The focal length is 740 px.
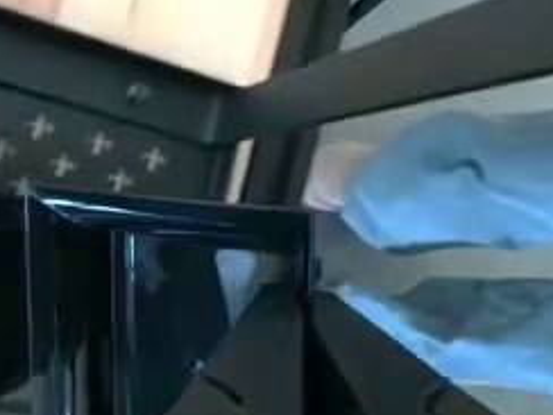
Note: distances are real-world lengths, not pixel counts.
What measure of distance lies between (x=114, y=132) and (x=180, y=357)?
95mm

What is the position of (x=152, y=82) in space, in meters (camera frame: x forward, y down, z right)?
(0.200, -0.034, -0.034)

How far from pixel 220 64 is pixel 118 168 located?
0.04 meters

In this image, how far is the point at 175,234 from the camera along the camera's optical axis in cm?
11.3

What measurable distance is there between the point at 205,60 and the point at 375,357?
14.4cm

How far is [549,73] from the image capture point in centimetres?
10.3

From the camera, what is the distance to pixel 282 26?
22.2 cm

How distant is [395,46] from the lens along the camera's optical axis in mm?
135

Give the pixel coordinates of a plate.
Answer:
[55,334]

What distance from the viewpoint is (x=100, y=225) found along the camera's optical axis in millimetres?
112

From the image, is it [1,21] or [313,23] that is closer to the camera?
[1,21]

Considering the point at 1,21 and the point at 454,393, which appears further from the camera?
the point at 1,21

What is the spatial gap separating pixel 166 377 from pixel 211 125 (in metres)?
0.10

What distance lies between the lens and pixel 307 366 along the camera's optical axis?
87 millimetres

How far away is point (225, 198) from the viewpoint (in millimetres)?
209

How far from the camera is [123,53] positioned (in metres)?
0.19

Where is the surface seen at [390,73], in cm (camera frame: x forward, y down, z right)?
(13.5, -2.5, 2.1)
